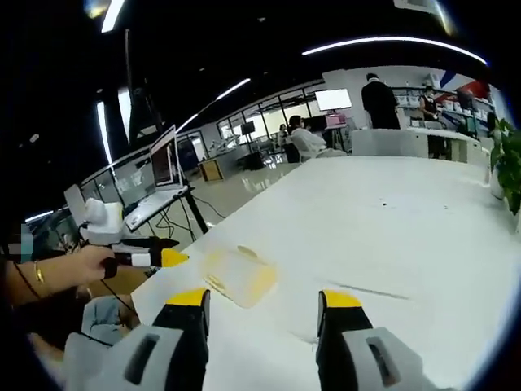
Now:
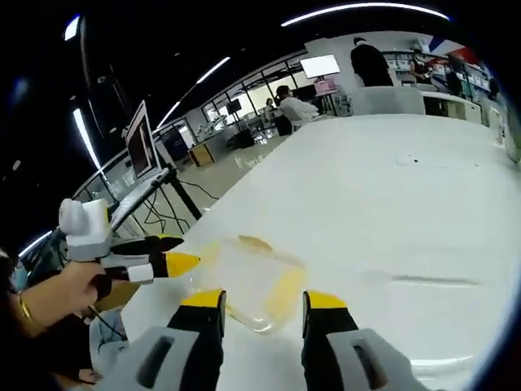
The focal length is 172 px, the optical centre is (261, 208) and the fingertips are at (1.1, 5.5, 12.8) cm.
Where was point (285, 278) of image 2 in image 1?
[263, 275]
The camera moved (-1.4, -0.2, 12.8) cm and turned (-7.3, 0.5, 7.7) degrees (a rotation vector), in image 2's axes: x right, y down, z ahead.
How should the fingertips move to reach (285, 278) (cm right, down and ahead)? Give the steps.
Same point in image 1: (263, 275)
Lens distortion: small
Without the rotation = (263, 275) rotated by (7.3, -0.5, -7.7) degrees = (269, 250)
Parallax in y = 250 - 278 = -28 px
Pixels from centre = 250 - 208 = 42 px
Depth = (focal length * move down - pixels from centre * move ahead) / parallax = (172 * (-0.2) - 42 * 12.8) / (-28) = (-34.4 - 537.6) / (-28) = -572 / (-28) = 20.4 cm
Right of the camera ~ 3.1 cm
Down from the camera ~ 8.9 cm
From the fingertips = (right, down, depth) - fingertips = (3.1, 8.9, 20.4) - (1.1, 5.5, 12.8) = (2.0, 3.4, 7.6) cm
Is that point where the fingertips would close? no
